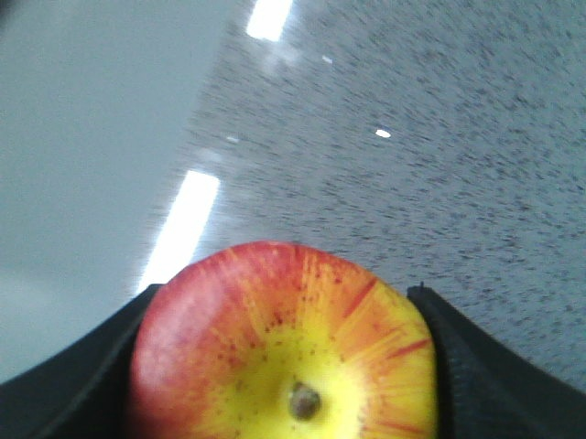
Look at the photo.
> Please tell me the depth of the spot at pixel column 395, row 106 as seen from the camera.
about 0.301 meters
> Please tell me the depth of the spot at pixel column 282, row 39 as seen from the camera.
about 0.331 meters
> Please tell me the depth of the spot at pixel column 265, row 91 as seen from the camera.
about 0.317 meters
